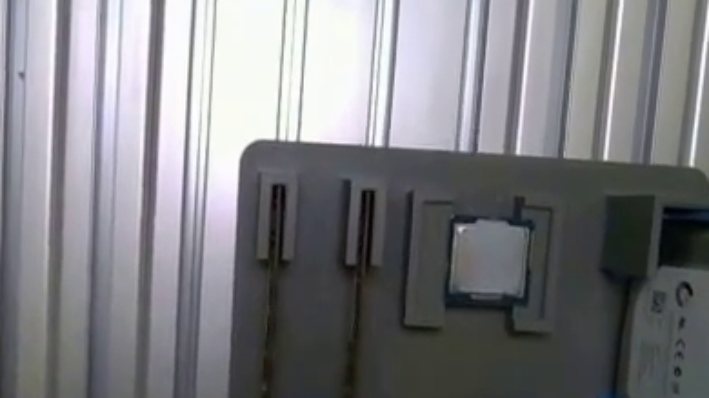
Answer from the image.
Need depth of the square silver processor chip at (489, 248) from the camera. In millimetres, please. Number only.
299
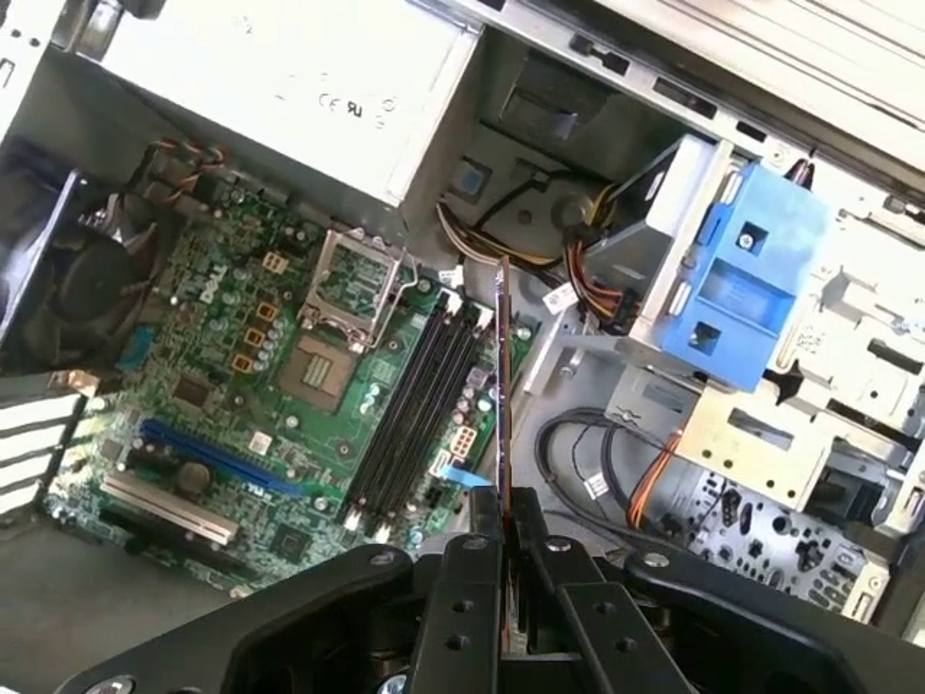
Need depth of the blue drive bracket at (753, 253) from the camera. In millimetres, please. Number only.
225
